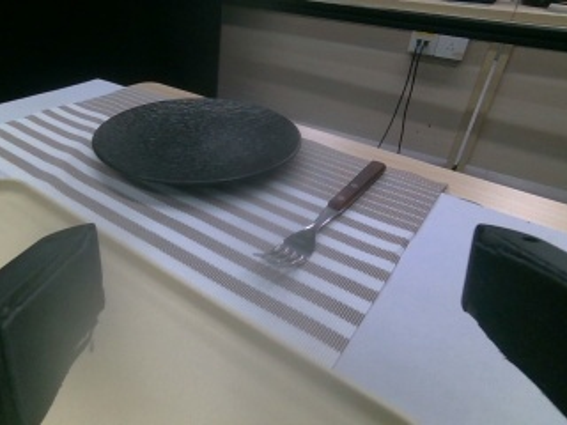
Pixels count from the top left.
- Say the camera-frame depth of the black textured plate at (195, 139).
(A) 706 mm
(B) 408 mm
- B
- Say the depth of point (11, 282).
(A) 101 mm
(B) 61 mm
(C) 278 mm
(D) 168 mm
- B
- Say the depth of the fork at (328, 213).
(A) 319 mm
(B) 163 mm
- A
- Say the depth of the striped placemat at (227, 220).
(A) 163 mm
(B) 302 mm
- B
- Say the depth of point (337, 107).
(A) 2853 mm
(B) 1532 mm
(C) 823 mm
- B
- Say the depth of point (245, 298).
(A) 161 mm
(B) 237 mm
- B
